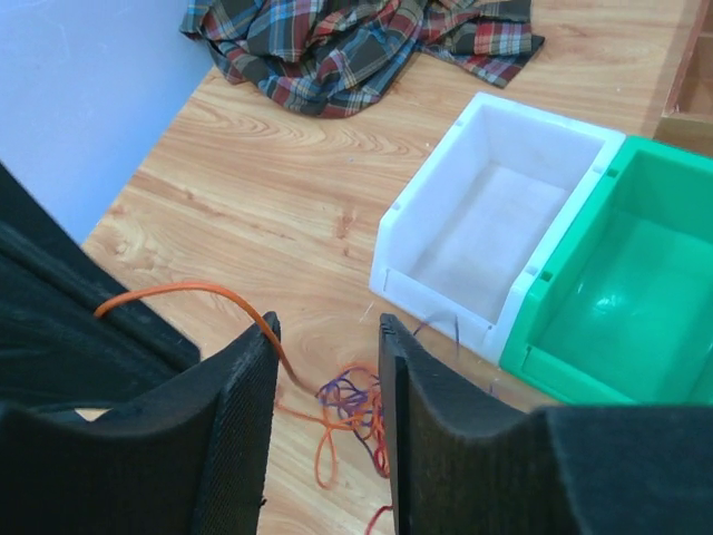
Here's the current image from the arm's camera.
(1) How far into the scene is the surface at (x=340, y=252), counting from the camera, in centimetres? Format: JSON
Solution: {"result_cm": 46.3}
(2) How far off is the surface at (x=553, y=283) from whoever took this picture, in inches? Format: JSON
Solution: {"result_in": 12.1}
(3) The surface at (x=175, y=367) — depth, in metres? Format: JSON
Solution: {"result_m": 0.126}
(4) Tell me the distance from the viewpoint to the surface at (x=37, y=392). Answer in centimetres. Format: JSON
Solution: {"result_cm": 12.0}
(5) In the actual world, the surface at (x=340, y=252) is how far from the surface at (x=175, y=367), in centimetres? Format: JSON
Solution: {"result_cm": 34.1}
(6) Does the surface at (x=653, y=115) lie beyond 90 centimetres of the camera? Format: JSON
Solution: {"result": false}
